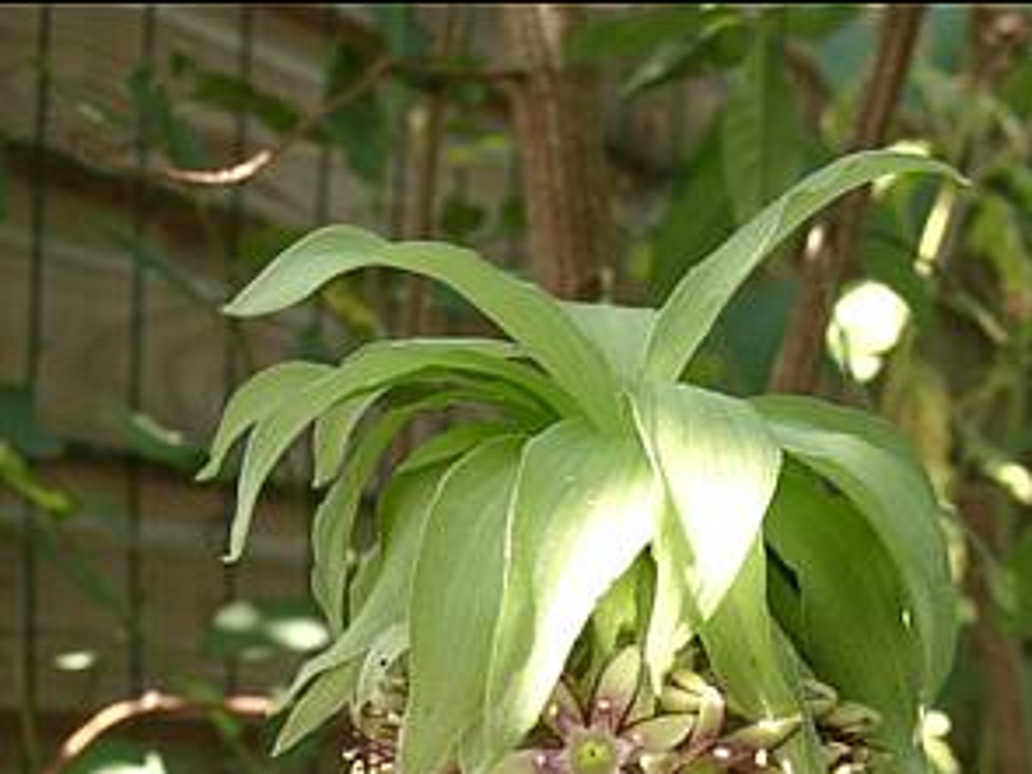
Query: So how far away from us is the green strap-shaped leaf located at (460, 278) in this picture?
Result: ~71 centimeters
